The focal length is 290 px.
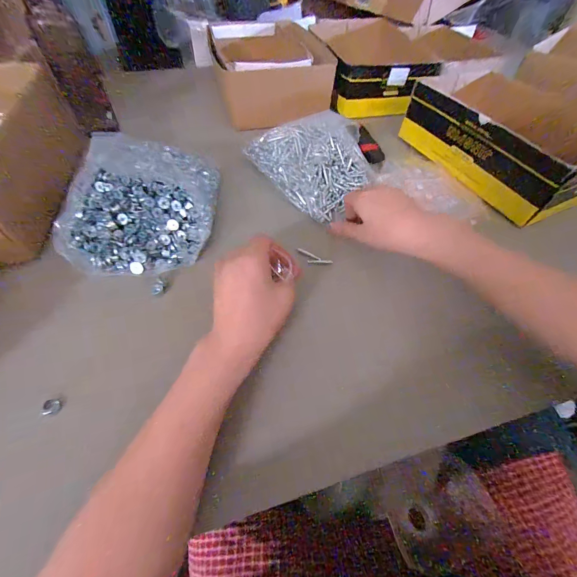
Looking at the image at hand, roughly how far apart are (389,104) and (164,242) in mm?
522

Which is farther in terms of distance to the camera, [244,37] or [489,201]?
[244,37]

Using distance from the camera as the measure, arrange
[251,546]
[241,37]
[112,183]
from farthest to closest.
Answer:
[241,37], [112,183], [251,546]

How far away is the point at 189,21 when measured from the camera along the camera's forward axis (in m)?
0.734

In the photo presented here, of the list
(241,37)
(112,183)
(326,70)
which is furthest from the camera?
(241,37)

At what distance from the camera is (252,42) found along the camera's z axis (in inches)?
27.59

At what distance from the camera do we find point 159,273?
1.218ft

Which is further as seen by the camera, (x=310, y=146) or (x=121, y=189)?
(x=310, y=146)

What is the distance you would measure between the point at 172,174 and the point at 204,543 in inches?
19.22

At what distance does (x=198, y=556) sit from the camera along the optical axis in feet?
1.232

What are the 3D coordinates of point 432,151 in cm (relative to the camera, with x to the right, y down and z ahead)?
(26.6, -25.2, 54.3)

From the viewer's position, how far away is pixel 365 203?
37.2 centimetres

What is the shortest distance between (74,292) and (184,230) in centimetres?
15.1

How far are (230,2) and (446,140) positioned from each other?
24.55 inches

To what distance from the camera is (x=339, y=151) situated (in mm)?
488

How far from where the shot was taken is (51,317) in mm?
343

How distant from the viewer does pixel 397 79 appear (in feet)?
1.980

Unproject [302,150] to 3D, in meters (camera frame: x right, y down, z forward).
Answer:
(0.022, -0.224, 0.477)

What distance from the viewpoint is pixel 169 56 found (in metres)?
0.772

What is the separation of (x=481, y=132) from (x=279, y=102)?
374 millimetres

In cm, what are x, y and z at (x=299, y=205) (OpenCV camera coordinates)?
(1.7, -12.8, 45.6)

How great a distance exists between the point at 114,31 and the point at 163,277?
0.732m

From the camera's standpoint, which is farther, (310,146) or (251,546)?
(310,146)
